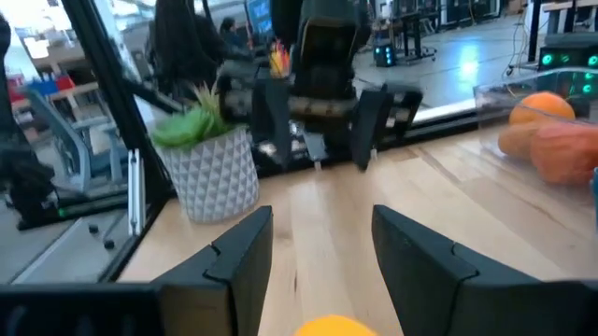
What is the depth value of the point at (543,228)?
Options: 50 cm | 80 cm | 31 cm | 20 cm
31 cm
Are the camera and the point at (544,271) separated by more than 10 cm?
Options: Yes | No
Yes
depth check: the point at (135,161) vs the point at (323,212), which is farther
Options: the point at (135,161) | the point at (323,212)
the point at (135,161)
